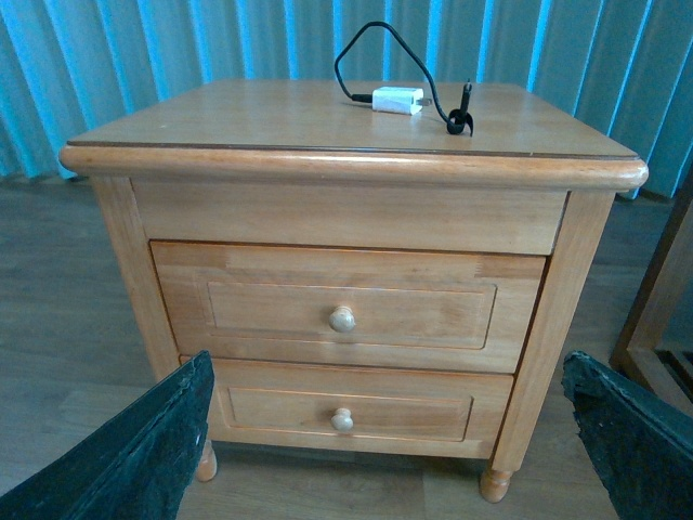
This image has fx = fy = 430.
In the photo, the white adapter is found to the right of the gripper.
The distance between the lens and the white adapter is 453 mm.
